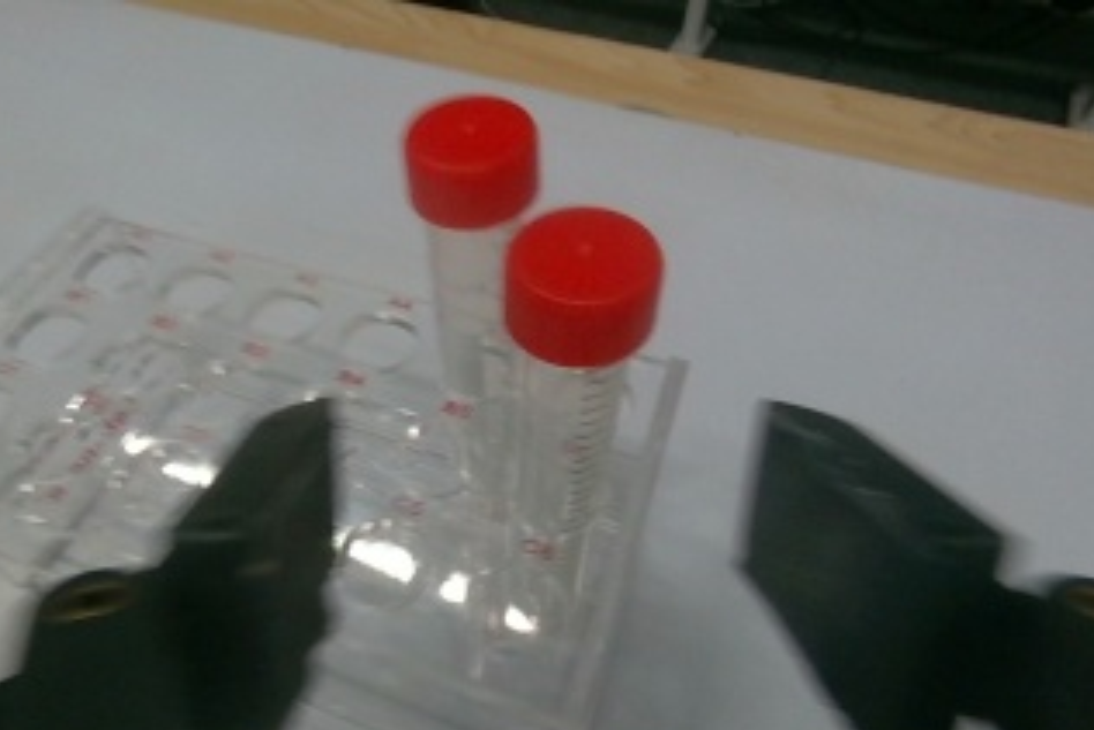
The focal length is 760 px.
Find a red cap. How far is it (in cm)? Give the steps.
Pixel: (472, 136)
Endpoints: (406, 162), (534, 162)
Size in pixels = 534 - 406 = 128 px
True size ≈ 1.9 cm
Depth = focal length * true size / size in pixels = 760 * 1.9 / 128 = 11.3 cm
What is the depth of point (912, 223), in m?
0.294
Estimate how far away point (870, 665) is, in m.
0.070
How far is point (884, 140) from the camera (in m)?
0.359
